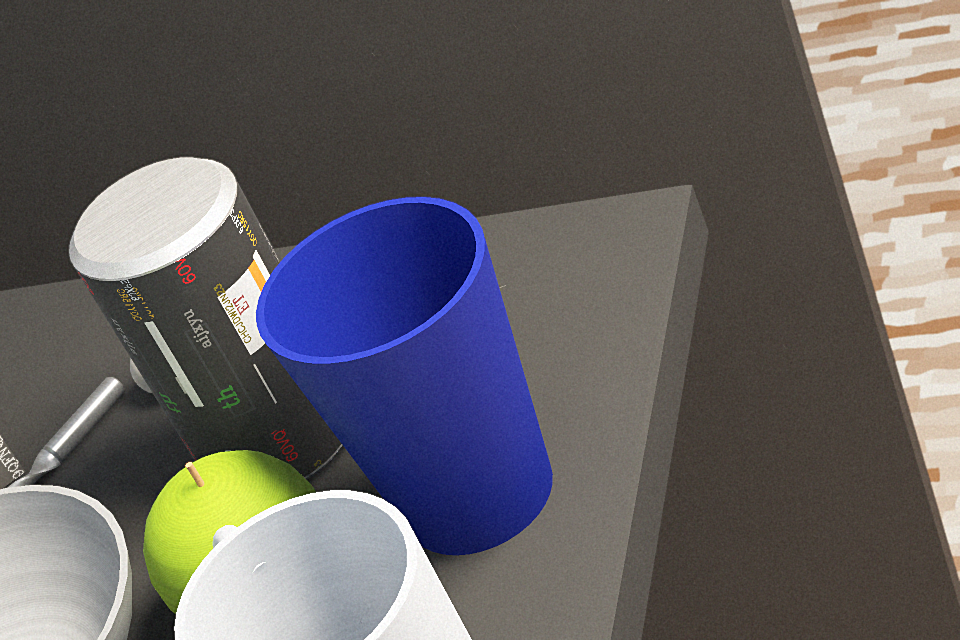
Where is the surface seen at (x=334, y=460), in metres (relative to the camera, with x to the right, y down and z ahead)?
(-0.056, 0.054, 0.758)

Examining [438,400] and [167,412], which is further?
[167,412]

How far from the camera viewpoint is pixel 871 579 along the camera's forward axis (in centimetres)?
126.3

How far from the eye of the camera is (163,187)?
71.1 cm

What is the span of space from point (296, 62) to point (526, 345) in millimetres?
350

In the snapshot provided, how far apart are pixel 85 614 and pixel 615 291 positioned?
239 millimetres

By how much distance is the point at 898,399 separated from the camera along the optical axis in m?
1.15

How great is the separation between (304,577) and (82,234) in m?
0.17

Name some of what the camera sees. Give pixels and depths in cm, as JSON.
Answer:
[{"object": "can", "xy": [197, 309], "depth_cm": 69.4}]

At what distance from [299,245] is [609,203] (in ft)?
0.61

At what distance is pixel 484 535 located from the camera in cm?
68.7

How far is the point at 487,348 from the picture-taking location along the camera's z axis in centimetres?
64.4

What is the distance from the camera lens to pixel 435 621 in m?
0.56

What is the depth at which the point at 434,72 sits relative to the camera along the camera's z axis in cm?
105.0

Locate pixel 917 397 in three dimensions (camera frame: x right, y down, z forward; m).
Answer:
(0.368, 0.065, 1.643)

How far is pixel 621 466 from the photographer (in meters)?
0.70

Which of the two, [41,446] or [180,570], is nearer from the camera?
[180,570]

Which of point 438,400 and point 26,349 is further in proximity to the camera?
point 26,349
